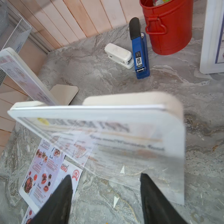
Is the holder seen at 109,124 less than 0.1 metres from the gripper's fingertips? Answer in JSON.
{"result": true}
